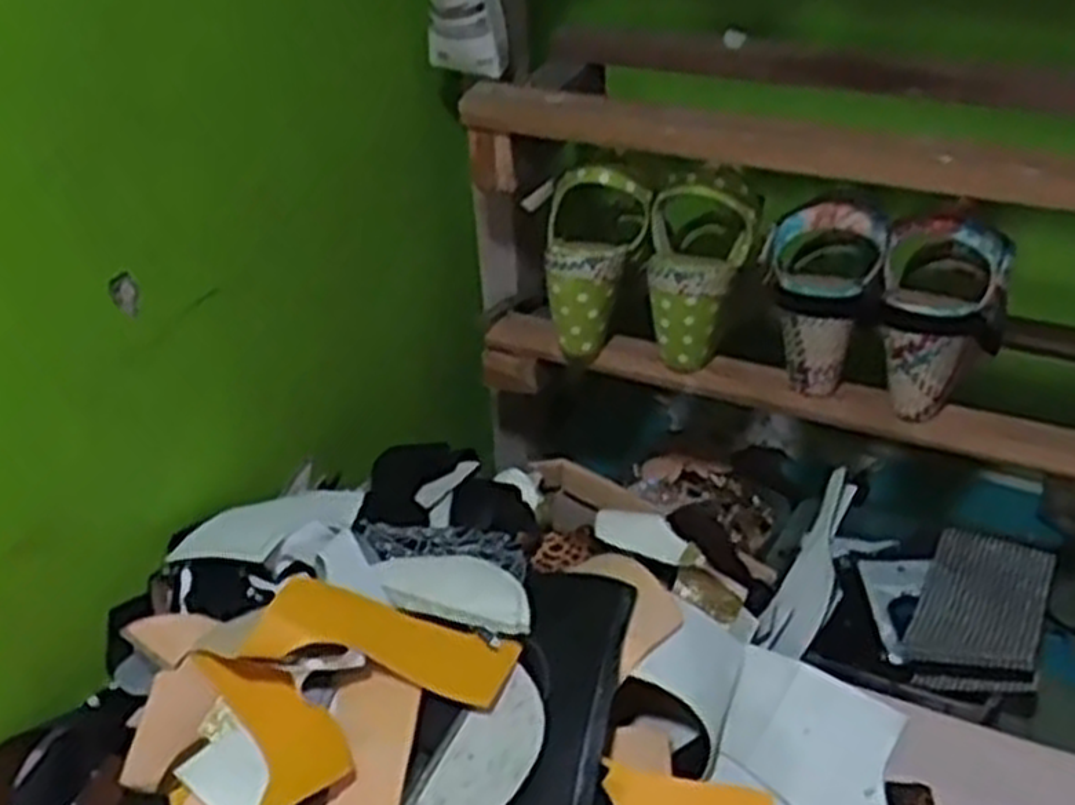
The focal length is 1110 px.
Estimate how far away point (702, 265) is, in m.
0.784
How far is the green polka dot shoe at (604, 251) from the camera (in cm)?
83.9
